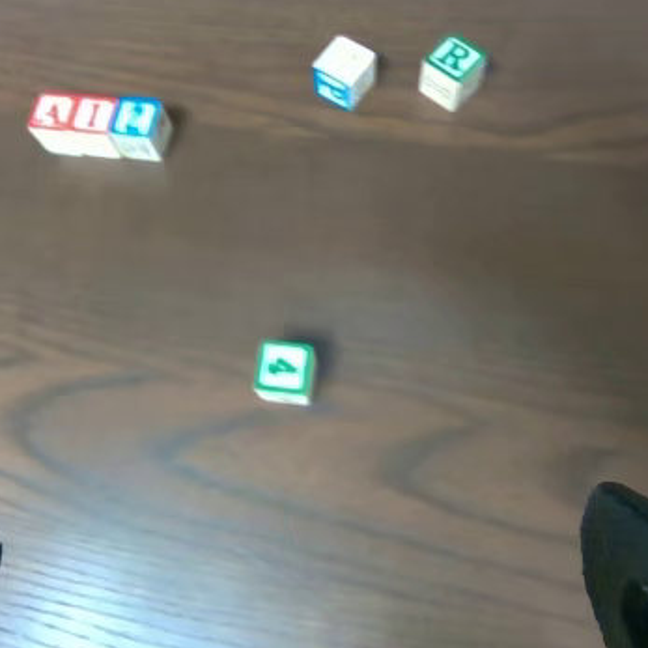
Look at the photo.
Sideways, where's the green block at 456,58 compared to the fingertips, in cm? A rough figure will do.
Probably 11 cm right.
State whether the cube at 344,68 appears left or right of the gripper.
Right, I think.
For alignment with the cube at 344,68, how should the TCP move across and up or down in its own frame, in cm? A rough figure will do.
You'd move 4 cm right and 5 cm up.
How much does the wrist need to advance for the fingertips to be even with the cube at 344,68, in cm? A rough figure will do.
It's 35 cm.
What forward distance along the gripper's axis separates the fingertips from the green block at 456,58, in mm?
348 mm from the fingertips.
